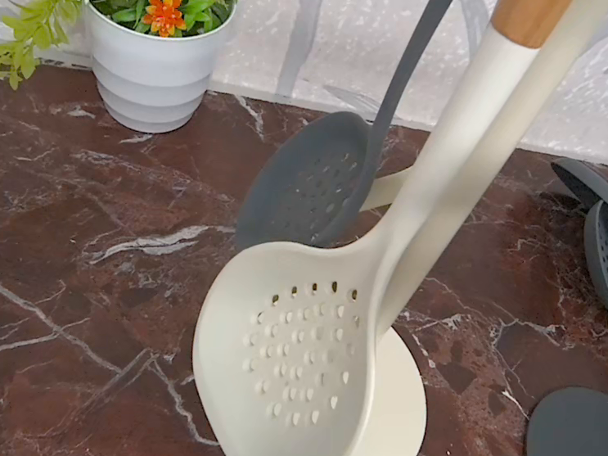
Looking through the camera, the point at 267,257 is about 11.1 inches away.
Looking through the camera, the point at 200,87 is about 18.7 inches away.
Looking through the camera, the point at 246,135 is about 21.1 inches away.
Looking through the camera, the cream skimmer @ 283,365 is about 11.1 inches away.
